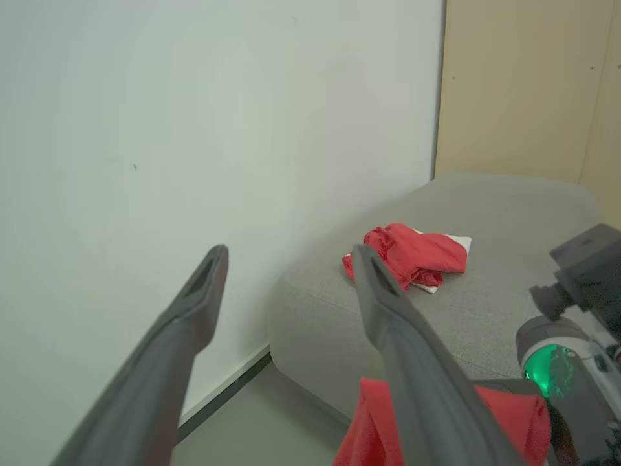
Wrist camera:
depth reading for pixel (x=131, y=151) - 500 mm
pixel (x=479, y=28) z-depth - 1233 mm
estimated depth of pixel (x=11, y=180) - 377 mm
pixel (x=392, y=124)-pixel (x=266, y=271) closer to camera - pixel (x=266, y=271)
